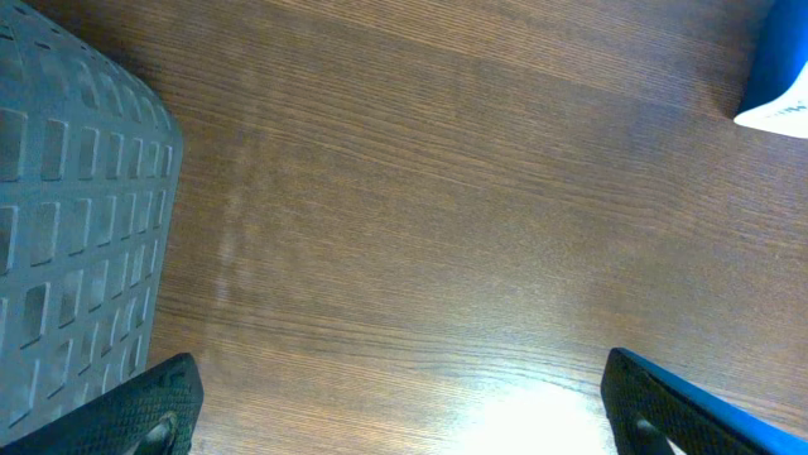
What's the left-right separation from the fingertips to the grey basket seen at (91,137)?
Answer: Left by 0.157 meters
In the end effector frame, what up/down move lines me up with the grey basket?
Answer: Up by 0.024 meters
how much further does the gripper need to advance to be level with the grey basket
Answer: Approx. 0.131 meters
